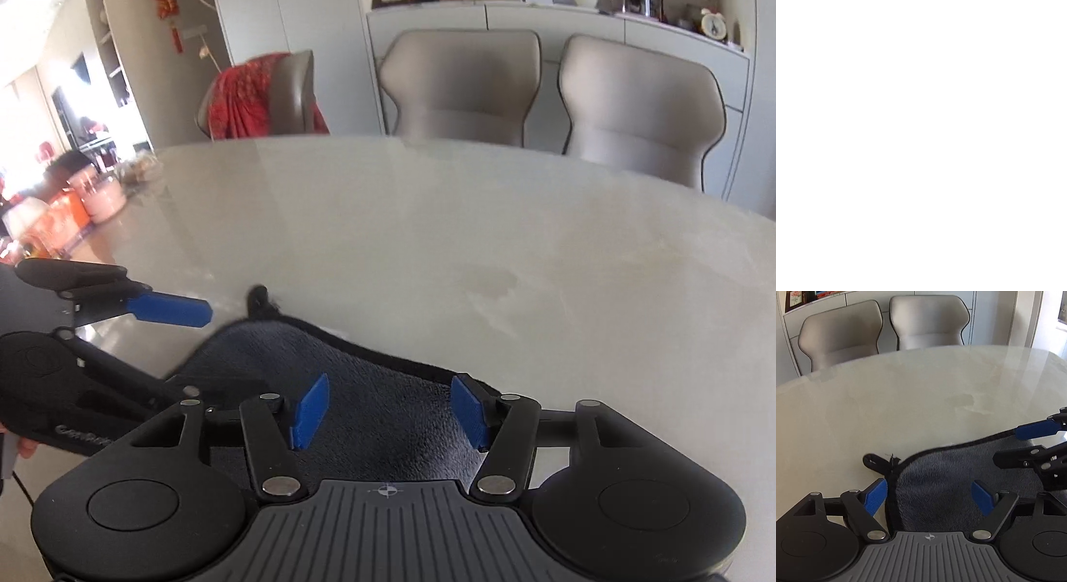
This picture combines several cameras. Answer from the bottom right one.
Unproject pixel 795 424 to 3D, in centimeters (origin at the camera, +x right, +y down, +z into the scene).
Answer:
(-22.2, -2.2, 26.0)

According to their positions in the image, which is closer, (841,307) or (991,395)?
(991,395)

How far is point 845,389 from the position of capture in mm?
319

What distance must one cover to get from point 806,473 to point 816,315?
92.0 centimetres

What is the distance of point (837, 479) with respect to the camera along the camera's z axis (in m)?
0.193

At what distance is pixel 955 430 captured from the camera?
240mm

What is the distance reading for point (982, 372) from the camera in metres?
0.353

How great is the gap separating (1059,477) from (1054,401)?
30.1cm

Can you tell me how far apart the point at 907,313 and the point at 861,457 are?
881 millimetres

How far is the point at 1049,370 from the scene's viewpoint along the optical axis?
39.8 cm

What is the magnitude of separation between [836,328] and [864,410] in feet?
2.484

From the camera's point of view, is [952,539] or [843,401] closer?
[952,539]

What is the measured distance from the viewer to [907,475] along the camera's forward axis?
0.547 feet

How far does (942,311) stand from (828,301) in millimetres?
676

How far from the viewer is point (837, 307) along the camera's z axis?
30.36 inches

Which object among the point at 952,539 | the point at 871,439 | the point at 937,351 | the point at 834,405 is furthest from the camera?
the point at 937,351

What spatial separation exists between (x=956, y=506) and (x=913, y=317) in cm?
96.0

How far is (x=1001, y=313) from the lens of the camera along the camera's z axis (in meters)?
1.037

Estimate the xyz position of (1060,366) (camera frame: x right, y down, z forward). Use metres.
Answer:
(0.456, -0.236, 0.432)

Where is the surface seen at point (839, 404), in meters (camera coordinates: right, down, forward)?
(-0.144, -0.057, 0.289)

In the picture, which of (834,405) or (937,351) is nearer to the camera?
(834,405)

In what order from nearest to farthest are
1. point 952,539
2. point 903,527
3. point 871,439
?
1. point 952,539
2. point 903,527
3. point 871,439

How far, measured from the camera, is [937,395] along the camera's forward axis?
0.965ft
